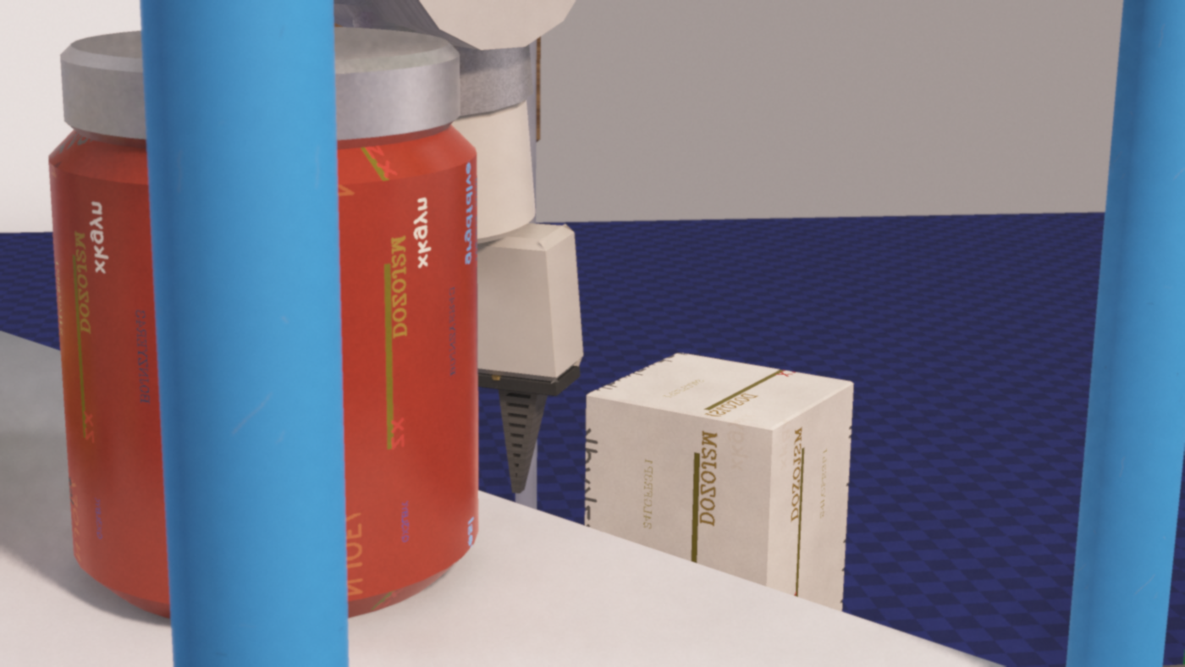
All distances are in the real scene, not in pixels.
The distance separating pixel (959, 276) and pixel (1014, 433) is roughly 129cm.
distance from pixel (706, 313) to pixel (584, 609) is roughly 377cm
As the crow flies, pixel (531, 387) to pixel (371, 244) is 45cm.
Looking through the camera, pixel (959, 276) is about 449cm away.
In camera coordinates, pixel (531, 387) has a depth of 75cm.
From where the picture was taken, pixel (584, 609) is about 33cm away.
Looking through the camera, pixel (869, 268) is about 456cm away.
